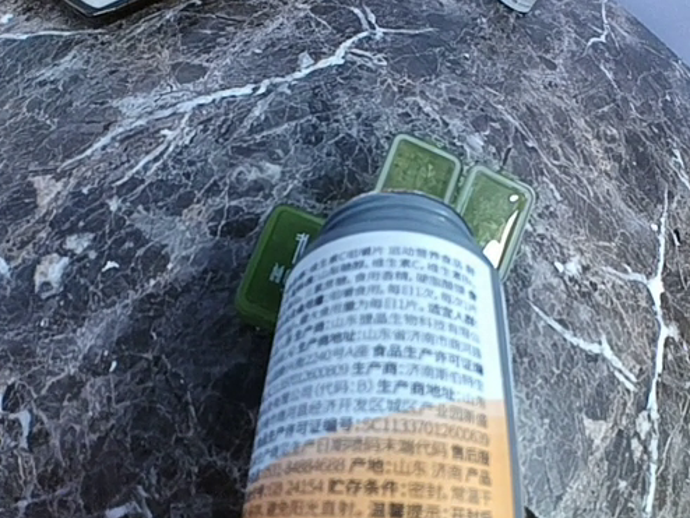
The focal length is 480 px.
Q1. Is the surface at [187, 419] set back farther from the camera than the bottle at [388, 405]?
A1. yes

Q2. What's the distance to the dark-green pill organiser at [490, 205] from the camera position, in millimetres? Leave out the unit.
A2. 171

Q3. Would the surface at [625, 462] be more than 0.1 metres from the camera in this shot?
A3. yes

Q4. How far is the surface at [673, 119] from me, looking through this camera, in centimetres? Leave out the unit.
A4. 34.8

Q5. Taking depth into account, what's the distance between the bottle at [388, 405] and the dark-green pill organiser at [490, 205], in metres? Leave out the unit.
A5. 0.120

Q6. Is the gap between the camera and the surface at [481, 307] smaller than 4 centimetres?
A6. no

